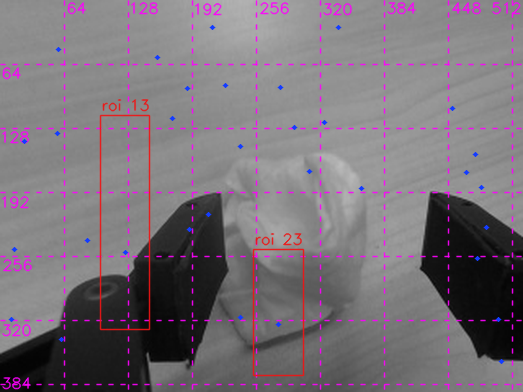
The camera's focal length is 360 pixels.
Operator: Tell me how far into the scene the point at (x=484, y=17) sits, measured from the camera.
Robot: 20.0 cm
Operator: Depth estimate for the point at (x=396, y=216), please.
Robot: 14.3 cm
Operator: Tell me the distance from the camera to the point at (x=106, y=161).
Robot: 13.8 cm
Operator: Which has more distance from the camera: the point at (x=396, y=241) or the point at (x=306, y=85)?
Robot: the point at (x=306, y=85)
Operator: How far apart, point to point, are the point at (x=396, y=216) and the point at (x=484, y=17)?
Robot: 15.1 cm
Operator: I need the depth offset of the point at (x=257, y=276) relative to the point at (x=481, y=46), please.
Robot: -9.0 cm
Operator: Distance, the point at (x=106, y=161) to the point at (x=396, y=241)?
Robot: 11.6 cm
